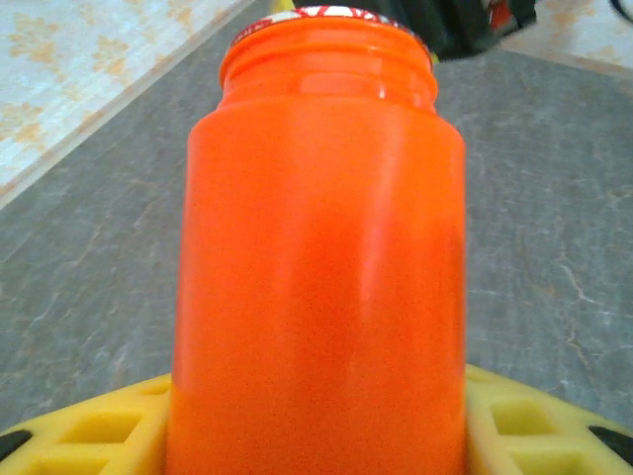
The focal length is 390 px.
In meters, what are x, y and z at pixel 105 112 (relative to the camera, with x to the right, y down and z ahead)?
(-0.272, -0.166, 0.508)

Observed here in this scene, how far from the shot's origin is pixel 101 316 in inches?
13.79

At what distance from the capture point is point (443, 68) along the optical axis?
1.707ft

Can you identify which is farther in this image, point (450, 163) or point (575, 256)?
point (575, 256)

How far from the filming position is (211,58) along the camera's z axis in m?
0.559

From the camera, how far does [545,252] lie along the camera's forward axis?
1.186 feet

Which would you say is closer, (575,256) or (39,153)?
(575,256)

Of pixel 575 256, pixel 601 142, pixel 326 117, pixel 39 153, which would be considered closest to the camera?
pixel 326 117

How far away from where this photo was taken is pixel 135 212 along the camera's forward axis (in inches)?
16.26

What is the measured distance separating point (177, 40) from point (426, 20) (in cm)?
57.3

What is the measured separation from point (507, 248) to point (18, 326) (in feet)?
1.498

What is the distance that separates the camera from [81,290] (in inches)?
14.38

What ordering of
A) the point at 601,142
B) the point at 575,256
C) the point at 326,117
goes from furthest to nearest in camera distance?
1. the point at 601,142
2. the point at 575,256
3. the point at 326,117

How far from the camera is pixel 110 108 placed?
0.514 meters

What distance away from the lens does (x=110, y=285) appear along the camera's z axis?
36.7cm

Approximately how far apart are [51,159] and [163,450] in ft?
1.689

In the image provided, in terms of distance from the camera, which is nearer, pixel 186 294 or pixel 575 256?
pixel 186 294

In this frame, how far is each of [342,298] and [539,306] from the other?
1.126 ft

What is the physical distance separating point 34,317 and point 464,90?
1.764 feet

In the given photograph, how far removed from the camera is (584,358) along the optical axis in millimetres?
308

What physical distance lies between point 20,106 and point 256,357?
532 millimetres

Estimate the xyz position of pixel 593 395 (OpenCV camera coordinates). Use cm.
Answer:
(21.5, 12.0, 29.4)

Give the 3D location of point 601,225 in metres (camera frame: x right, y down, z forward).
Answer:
(0.282, -0.013, 0.374)
